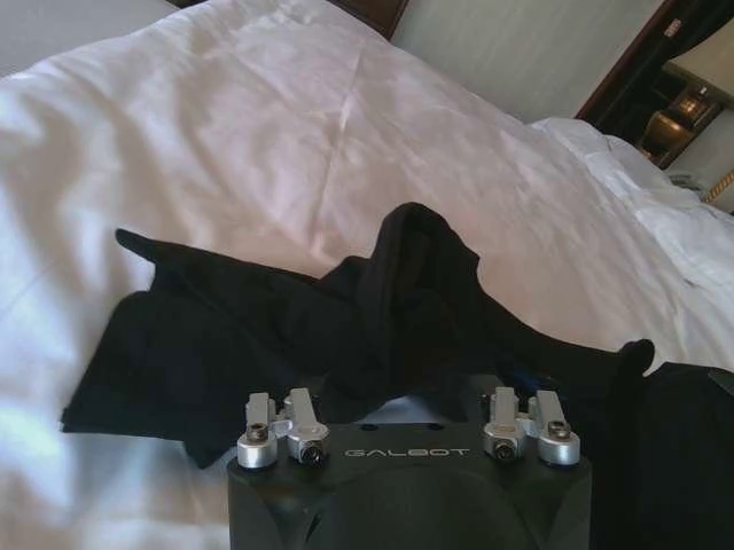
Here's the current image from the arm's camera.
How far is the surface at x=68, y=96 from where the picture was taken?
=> 377 mm
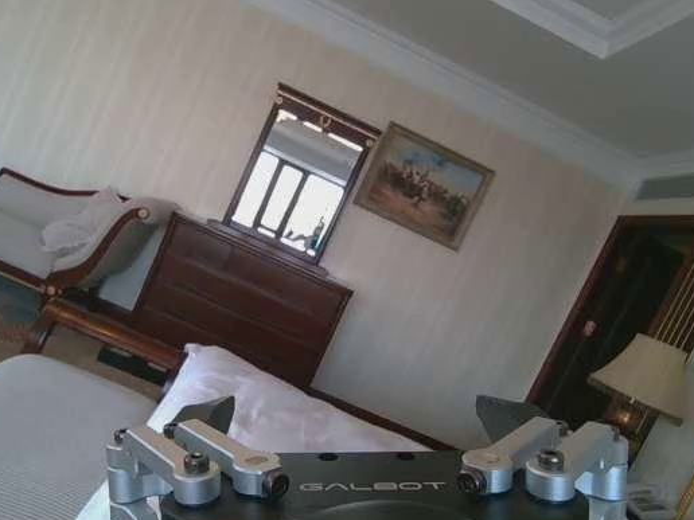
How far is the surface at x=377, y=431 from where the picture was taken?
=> 1645 mm
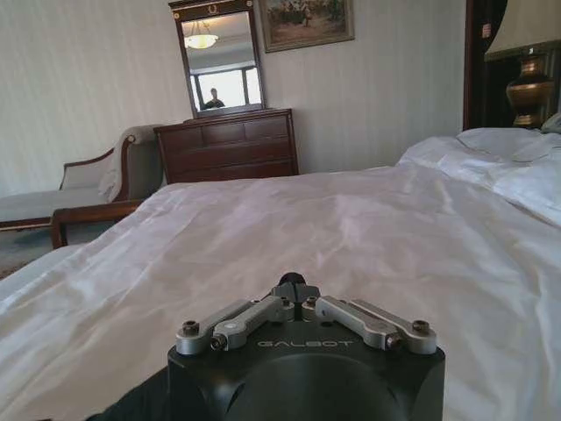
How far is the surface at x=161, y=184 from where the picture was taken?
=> 3376 mm
